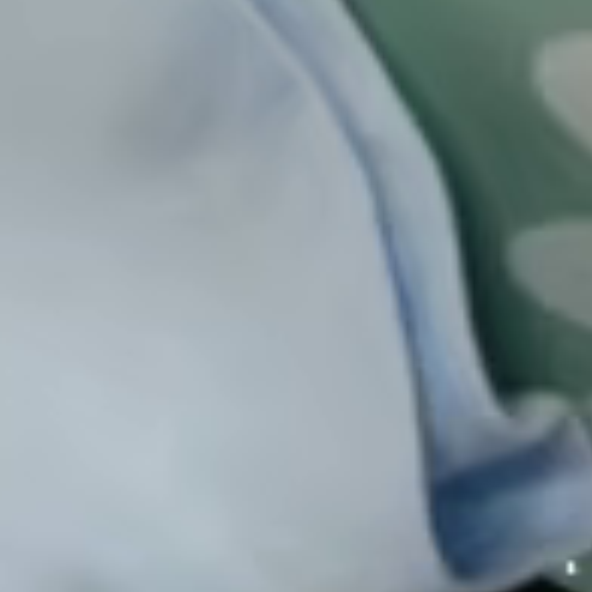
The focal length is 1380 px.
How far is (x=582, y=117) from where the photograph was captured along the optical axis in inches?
5.80

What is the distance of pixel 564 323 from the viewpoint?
0.16m

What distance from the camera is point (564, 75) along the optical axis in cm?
14.6

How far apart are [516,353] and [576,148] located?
29 millimetres

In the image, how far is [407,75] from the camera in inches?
6.01

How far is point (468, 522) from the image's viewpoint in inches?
7.30

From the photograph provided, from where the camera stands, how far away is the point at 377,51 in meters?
0.15

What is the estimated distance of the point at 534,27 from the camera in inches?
5.67

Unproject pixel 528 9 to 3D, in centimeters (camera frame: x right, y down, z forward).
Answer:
(2.3, -2.9, 14.3)

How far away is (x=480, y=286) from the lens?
0.540 ft

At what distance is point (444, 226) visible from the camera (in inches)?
6.37

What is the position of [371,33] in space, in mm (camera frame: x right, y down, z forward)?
(8, -29, 152)

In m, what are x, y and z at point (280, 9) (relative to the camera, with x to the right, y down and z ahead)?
(-0.002, -0.032, 0.154)
